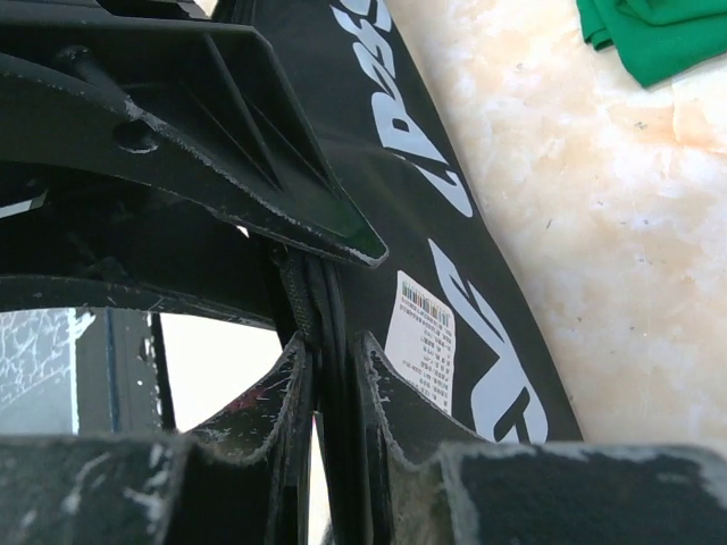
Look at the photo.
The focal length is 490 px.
> How far away from the viewer does the point at (278, 224) sit in millimeters?
128
> Answer this for the image: the point at (685, 302) closer to the camera than the point at (435, 300)?
no
> Estimate how far the point at (582, 189) lies from the point at (576, 345) in the physical scene. In millimeters, please.
104
> If you measured from the camera, would the point at (527, 32) or the point at (582, 189) be closer?
point at (582, 189)
